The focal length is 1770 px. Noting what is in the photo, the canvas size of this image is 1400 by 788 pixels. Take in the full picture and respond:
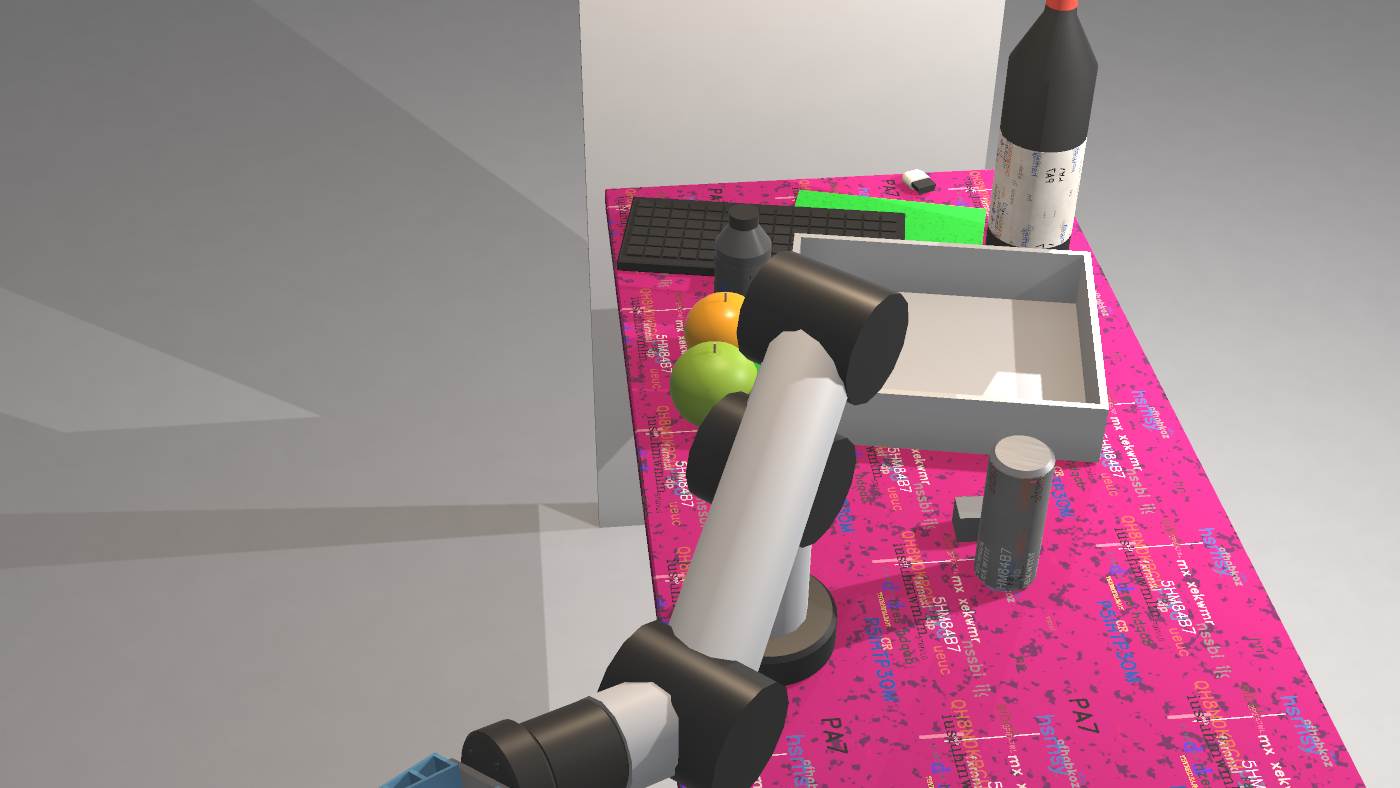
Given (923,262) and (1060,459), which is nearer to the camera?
(1060,459)

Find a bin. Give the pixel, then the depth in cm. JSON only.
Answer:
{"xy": [981, 346], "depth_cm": 176.9}

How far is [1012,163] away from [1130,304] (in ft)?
4.81

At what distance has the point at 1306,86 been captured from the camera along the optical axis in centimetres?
384.1

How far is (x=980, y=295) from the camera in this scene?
1835 millimetres

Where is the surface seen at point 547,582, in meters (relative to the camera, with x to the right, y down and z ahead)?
(-0.225, 0.278, 2.620)

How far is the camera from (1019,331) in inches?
70.44

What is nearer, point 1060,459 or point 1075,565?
point 1075,565

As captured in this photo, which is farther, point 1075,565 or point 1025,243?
point 1025,243

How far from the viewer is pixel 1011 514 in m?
1.45

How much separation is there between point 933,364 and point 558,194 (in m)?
1.84

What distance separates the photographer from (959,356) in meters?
1.75

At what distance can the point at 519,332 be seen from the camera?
3112 millimetres

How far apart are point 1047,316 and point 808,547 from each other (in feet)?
1.80

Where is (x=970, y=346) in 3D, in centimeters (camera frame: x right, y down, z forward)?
(27.0, -4.7, 176.9)

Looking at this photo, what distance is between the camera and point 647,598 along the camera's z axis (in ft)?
8.51

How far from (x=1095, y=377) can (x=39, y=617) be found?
1.64m

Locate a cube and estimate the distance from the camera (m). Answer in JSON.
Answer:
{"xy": [967, 518], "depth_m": 1.535}

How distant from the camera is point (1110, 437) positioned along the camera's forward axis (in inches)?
65.61
